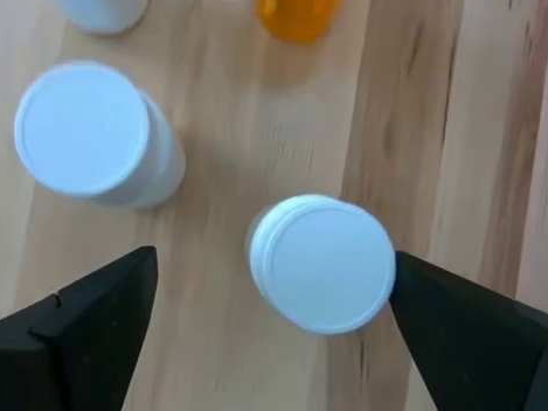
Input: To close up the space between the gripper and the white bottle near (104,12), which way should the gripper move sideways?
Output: Left.
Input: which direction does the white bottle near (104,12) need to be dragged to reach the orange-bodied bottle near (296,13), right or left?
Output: Right.
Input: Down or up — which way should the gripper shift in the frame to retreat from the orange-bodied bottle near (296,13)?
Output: Down.
